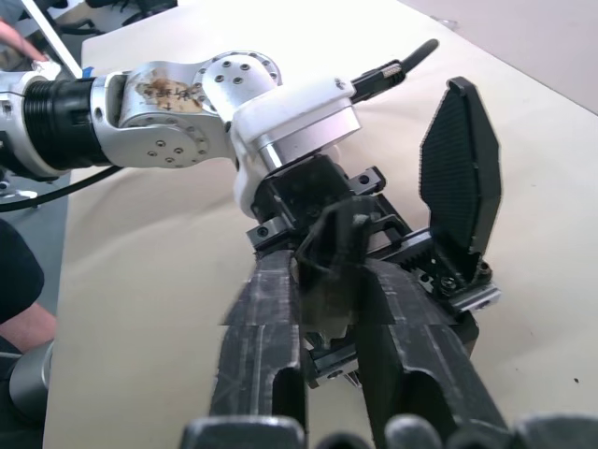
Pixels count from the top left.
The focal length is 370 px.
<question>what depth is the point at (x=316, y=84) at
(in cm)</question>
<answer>approximately 13.1 centimetres</answer>
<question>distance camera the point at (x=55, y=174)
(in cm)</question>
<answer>approximately 24.2 centimetres</answer>
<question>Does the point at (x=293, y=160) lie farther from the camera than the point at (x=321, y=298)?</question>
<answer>yes</answer>
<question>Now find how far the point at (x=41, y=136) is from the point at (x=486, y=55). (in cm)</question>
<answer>approximately 34.6 centimetres</answer>
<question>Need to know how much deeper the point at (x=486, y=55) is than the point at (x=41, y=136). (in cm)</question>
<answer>approximately 9.8 centimetres</answer>
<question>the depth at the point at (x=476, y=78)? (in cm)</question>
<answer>approximately 29.9 centimetres</answer>
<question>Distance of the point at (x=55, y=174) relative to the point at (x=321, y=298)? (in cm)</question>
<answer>approximately 23.4 centimetres</answer>
